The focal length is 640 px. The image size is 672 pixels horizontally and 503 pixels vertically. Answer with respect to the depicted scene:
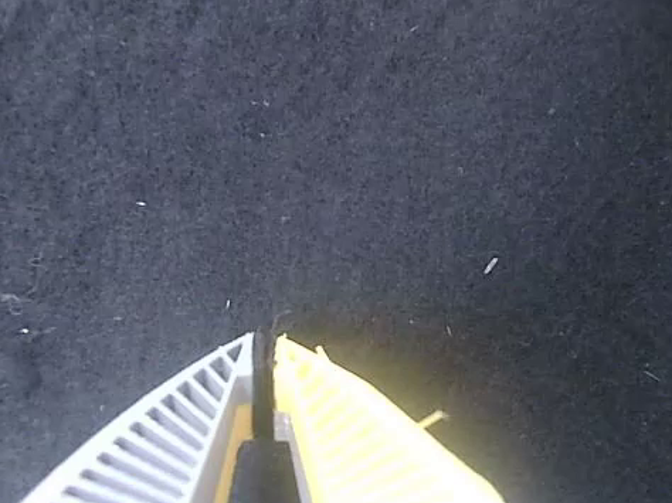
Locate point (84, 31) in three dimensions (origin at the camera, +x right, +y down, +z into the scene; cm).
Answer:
(-5.4, -4.7, 13.8)

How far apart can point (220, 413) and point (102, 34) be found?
0.288ft

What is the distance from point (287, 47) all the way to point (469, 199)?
0.168 ft

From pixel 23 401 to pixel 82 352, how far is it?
15 mm

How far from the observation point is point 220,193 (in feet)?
0.444

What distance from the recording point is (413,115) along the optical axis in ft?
0.458

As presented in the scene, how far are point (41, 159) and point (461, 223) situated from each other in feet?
0.294

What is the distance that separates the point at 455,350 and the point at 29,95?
10.5cm

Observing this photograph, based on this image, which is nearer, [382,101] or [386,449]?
[386,449]

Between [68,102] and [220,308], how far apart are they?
0.179 ft

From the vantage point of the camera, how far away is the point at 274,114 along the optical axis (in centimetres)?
13.8

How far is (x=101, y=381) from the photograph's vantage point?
130 mm

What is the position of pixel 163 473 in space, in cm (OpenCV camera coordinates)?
(-2.2, 2.9, 8.4)

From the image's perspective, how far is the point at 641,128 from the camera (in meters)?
0.140

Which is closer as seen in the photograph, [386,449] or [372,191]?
[386,449]

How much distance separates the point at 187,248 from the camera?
0.134 m

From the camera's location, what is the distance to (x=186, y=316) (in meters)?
0.132

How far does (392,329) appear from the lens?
135 mm

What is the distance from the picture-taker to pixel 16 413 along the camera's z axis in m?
0.129

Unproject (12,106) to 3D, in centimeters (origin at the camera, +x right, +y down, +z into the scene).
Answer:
(-6.8, -3.1, 13.6)
